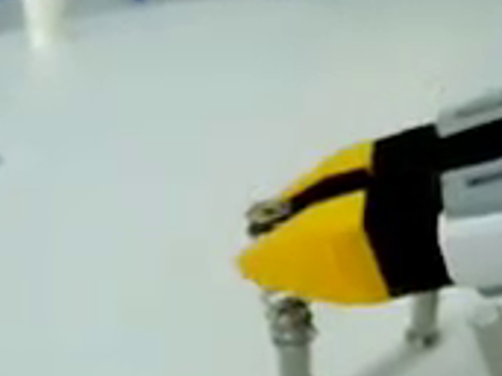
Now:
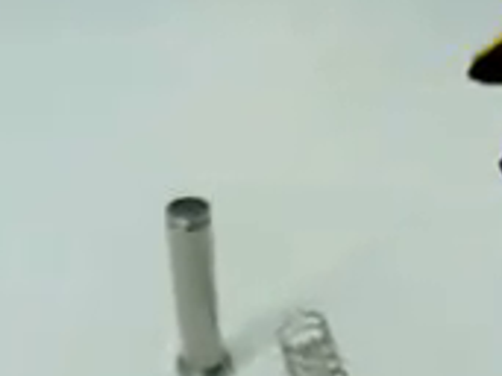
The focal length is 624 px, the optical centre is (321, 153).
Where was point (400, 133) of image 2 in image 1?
out of view
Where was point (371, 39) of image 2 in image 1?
out of view
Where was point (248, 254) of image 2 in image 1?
hidden
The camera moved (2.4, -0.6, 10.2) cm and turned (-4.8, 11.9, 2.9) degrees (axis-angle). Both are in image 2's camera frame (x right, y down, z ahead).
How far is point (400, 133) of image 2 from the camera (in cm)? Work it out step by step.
Same point in image 1: out of view, so can't triangulate
Estimated depth ≈ 32.9 cm
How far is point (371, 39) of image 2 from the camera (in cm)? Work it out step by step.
Same point in image 1: out of view, so can't triangulate
Estimated depth ≈ 48.0 cm
